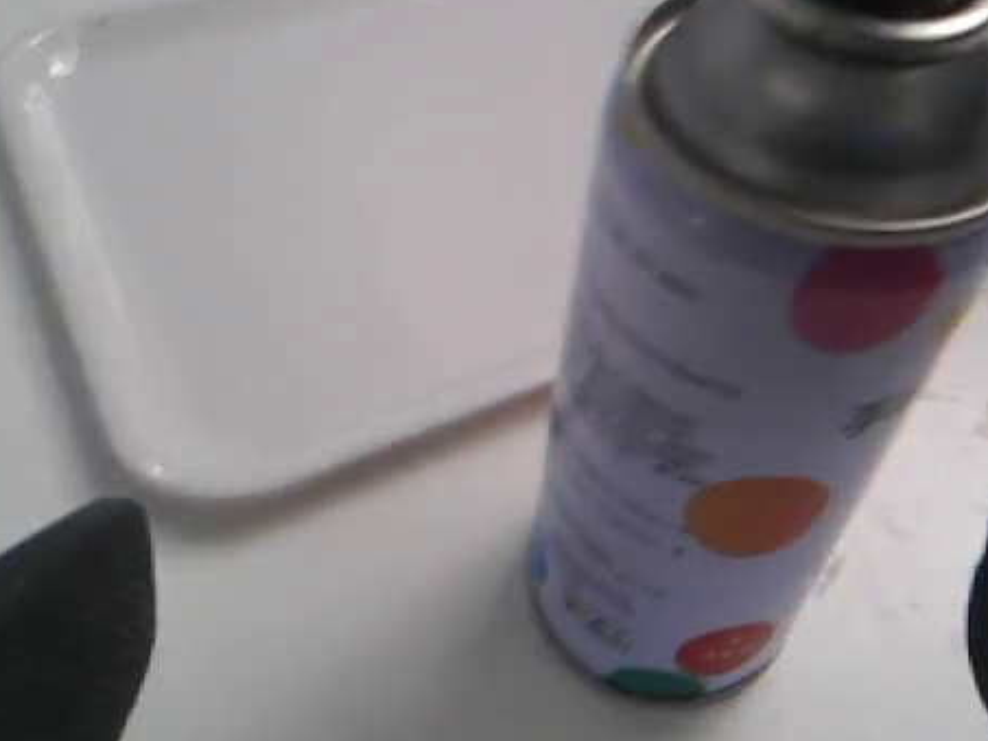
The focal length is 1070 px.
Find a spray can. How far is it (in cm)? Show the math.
Pixel: (783, 287)
Edges: (585, 232), (972, 300)
Apparent size = √((972 - 585)² + (300 - 232)²) = 393 px
True size ≈ 5.4 cm
Depth = focal length × true size / apparent size = 1070 × 5.4 / 393 = 14.7 cm
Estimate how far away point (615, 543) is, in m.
0.19
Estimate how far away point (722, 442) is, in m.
0.16
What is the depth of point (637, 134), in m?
0.14
